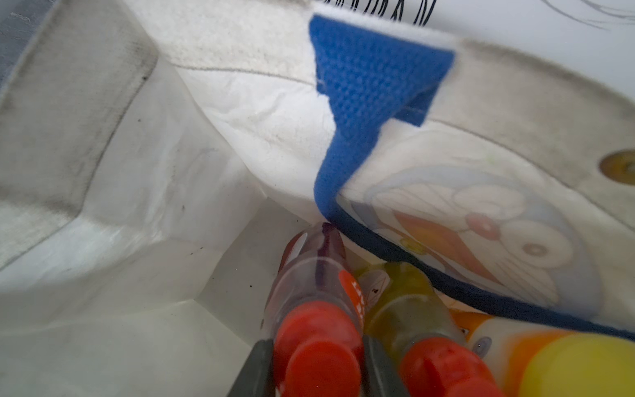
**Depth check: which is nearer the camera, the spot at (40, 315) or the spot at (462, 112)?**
spot at (462, 112)

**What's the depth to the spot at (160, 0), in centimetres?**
8.0

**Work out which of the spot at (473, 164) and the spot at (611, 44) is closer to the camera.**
spot at (473, 164)

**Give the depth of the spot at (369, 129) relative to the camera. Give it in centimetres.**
8.2

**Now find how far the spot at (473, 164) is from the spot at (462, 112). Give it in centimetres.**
2.7

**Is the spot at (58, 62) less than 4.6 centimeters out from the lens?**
no

